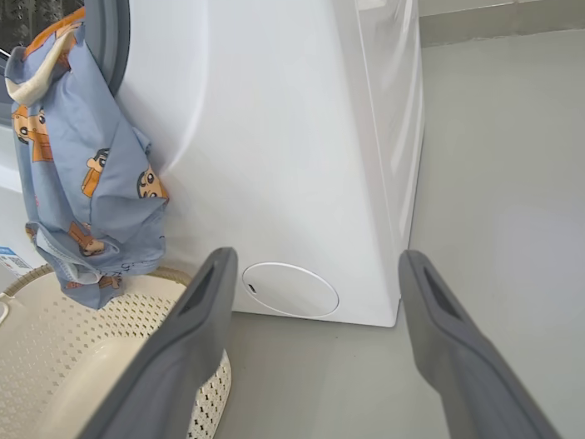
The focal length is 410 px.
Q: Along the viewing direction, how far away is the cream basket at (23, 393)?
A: ~52.9 centimetres
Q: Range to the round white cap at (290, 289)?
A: ~46.1 centimetres
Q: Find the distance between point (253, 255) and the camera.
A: ~42.7 centimetres
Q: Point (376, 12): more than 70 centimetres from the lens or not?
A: nope
